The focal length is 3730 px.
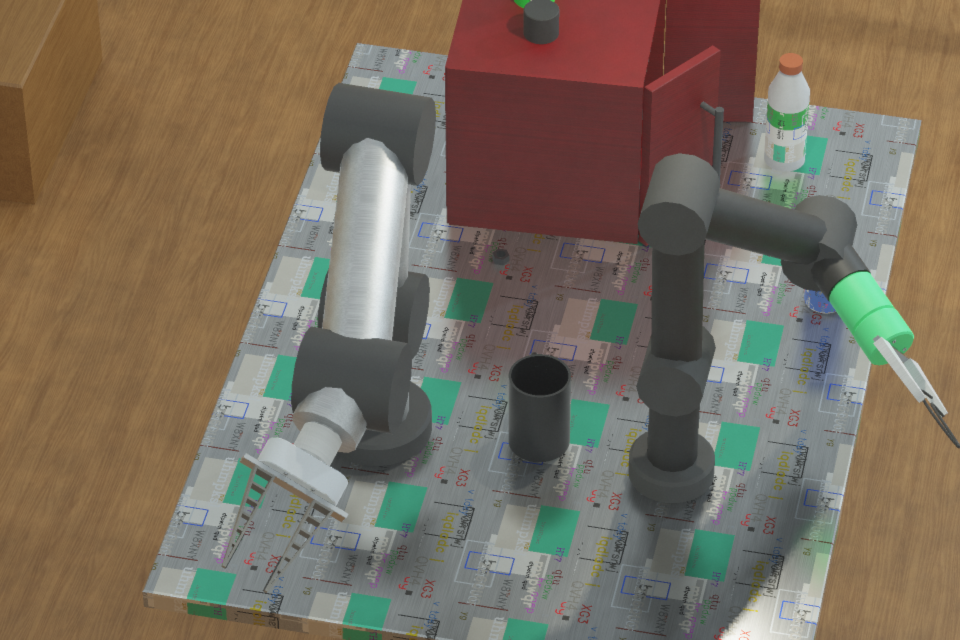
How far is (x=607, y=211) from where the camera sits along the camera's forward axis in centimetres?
477.2

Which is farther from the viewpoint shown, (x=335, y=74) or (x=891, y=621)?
(x=335, y=74)

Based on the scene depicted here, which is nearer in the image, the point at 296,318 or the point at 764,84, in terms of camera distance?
the point at 296,318

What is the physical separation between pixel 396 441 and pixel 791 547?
1.610ft

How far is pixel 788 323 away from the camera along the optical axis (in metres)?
4.691

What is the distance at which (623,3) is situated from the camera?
4.750m

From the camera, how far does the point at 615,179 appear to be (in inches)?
186.35

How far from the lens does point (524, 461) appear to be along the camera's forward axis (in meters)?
4.512

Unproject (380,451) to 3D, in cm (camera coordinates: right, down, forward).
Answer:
(-12.0, 15.8, 448.5)

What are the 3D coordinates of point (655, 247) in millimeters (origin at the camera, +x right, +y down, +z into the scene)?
(197, -82, 4197)

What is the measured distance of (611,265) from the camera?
4.772 metres

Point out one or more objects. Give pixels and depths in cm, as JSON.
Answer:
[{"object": "bottle", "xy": [787, 116], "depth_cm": 484.2}, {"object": "cylinder", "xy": [541, 21], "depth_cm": 466.3}]

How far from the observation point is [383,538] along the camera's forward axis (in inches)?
173.95

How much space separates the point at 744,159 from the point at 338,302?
0.961m

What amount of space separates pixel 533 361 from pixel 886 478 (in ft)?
3.419

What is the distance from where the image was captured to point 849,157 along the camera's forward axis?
492.7 centimetres

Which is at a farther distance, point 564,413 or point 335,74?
point 335,74

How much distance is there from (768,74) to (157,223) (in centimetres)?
103.4
